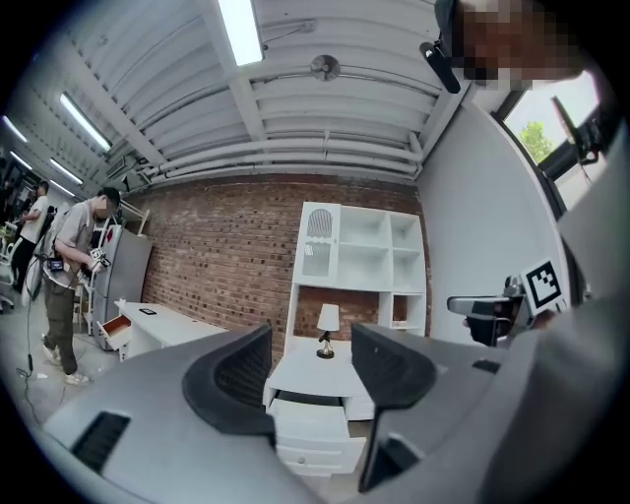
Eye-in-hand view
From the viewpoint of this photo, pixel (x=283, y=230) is 1.49 meters away.
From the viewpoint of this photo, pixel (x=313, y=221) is 1.14 meters away.
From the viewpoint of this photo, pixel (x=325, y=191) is 1.62 meters away.
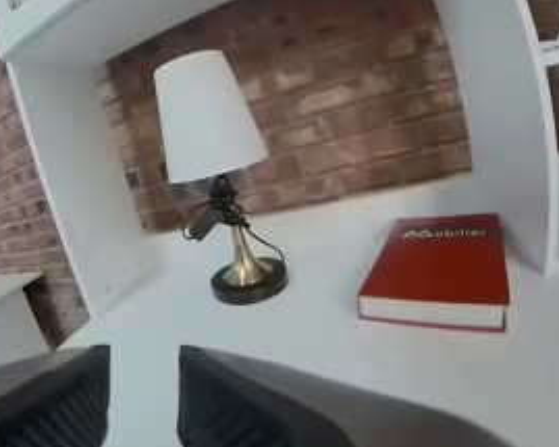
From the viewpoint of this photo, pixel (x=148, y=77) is 0.65 meters away.
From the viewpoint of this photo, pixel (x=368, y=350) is 0.37 meters away.
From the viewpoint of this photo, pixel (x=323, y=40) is 0.60 meters away.
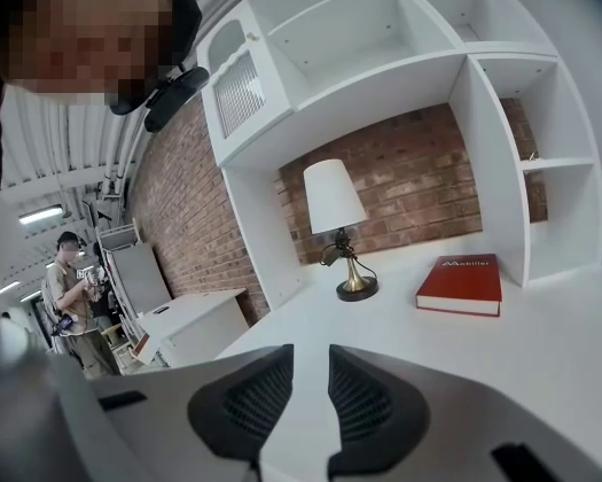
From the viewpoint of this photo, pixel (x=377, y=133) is 0.56 meters away.
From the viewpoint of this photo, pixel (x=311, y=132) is 0.50 meters away.
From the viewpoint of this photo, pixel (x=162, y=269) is 2.03 meters away.
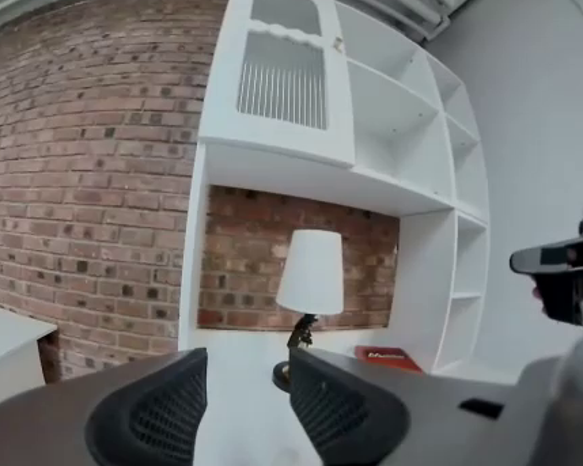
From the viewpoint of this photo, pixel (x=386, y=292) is 0.85 meters away.
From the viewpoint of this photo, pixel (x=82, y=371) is 0.40 meters away.
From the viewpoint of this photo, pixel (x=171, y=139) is 0.59 meters away.
